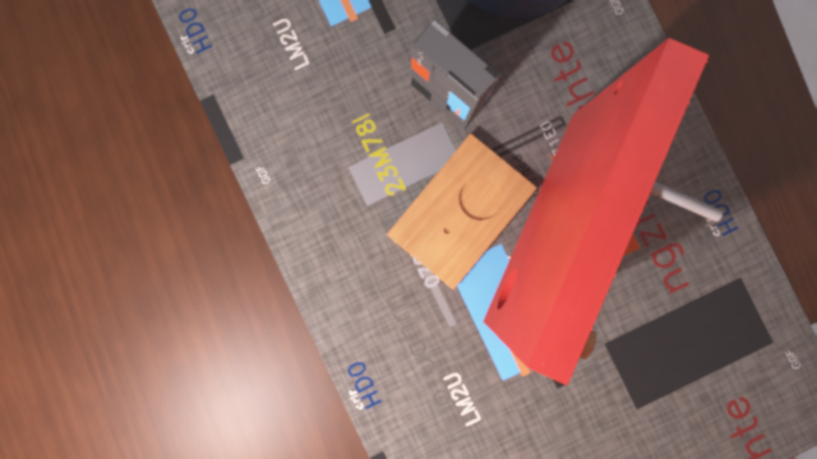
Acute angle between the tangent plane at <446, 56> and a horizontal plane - 0 deg
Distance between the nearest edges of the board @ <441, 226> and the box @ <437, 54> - 0.7 centimeters
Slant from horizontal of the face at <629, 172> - 0 deg
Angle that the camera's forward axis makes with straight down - 2 deg
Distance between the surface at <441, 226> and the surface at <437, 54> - 16.0 centimeters
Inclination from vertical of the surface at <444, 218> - 90 deg
